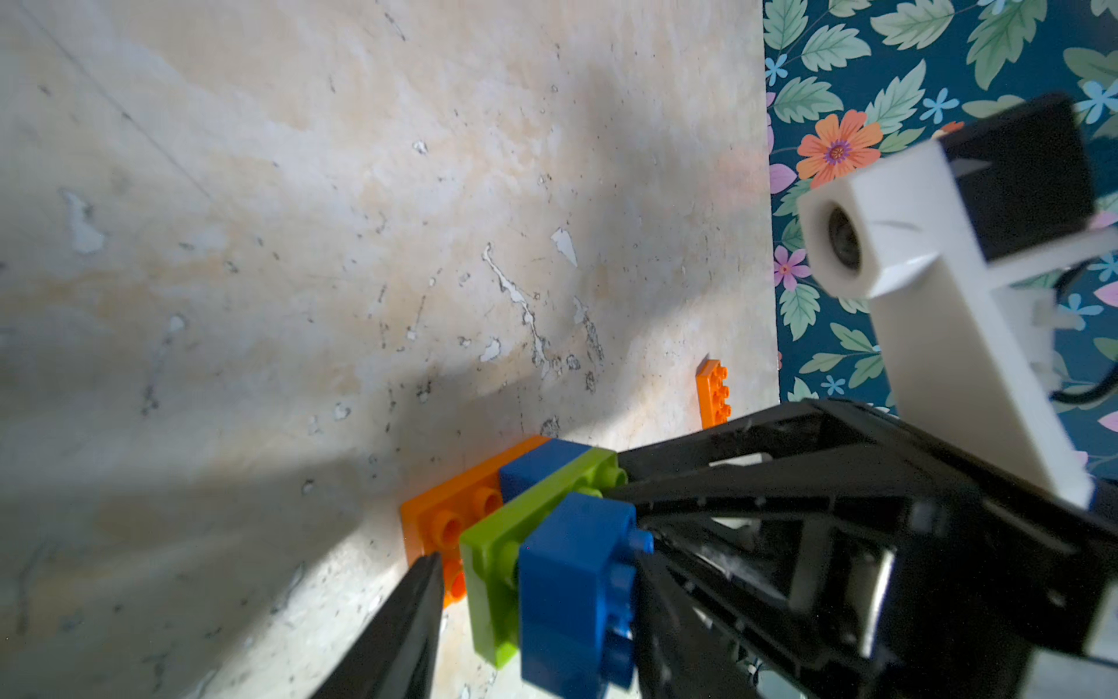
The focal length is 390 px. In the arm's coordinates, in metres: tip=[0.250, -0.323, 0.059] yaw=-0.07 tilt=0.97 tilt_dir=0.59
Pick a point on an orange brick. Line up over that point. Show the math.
Orange brick: pixel (451, 514)
Going straight down, the gripper lands at: (540, 573)
Gap right in the picture ≈ -0.002 m
Gap up in the picture ≈ 0.007 m
Picture right, in the arm's axes = (cos(yaw), sin(yaw)) = (cos(-0.07), sin(-0.07)) = (0.998, -0.070)
Picture up, in the arm's axes = (-sin(yaw), cos(yaw)) = (0.070, 0.998)
Move = gap right * picture right + gap up * picture up = -0.002 * (0.998, -0.070) + 0.007 * (0.070, 0.998) = (-0.002, 0.007) m
Goal = tip + move = (0.250, -0.323) + (-0.002, 0.007) = (0.248, -0.316) m
Length of the move = sqrt((-0.002)^2 + 0.007^2) = 0.007 m
Lined up before moving (within 0.02 m)? 0.007 < 0.02, so yes
